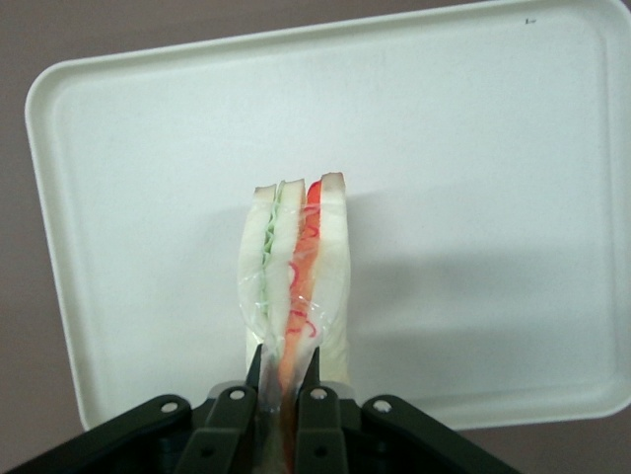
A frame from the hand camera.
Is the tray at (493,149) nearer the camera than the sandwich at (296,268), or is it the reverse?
the sandwich
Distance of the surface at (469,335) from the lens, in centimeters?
around 25.9 cm
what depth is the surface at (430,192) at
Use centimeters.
around 25.1 cm
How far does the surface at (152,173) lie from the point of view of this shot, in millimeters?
around 256 mm
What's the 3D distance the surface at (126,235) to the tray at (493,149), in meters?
around 0.252 m
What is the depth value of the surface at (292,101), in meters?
around 0.248 m
